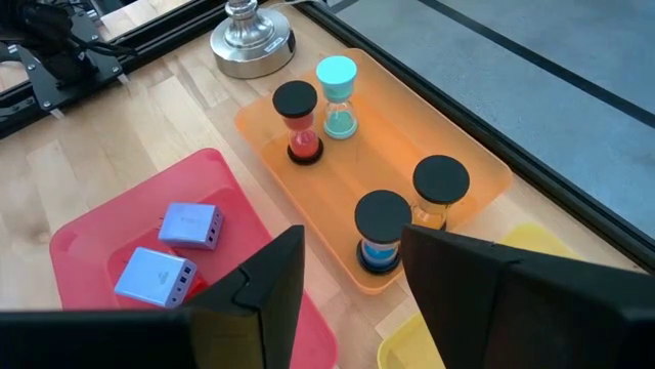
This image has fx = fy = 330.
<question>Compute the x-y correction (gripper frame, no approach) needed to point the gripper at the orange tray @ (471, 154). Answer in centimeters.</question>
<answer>16.4cm right, 5.2cm down</answer>
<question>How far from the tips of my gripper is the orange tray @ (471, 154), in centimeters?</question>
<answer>roughly 34.0cm</answer>
